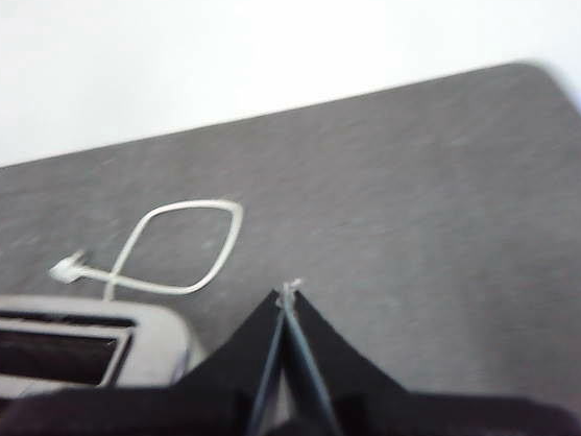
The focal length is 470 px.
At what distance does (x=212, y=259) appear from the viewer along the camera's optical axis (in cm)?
62.7

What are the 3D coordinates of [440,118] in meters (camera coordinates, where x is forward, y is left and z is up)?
(0.728, -0.233, 0.155)

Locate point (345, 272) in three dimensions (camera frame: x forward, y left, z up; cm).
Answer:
(57.4, -6.7, -6.7)

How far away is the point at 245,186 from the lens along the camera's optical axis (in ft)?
2.331

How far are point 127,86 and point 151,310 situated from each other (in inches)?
20.10

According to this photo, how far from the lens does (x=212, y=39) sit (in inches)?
28.03

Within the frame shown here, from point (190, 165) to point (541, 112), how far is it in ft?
1.787

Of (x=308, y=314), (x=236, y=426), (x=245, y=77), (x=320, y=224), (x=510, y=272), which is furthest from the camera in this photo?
(x=245, y=77)

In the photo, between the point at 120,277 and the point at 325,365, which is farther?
the point at 120,277

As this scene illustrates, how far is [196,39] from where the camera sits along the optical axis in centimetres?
71.0

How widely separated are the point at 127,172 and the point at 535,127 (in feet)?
2.082

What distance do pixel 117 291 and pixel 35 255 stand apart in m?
0.168

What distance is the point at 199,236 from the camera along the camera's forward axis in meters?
0.658

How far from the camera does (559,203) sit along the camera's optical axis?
0.580m

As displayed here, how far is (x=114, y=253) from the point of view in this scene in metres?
0.667

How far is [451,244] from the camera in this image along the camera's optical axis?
57.2cm

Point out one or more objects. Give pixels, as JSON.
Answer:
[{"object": "looped cord", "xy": [175, 246]}]

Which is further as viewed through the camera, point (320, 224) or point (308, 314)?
point (320, 224)
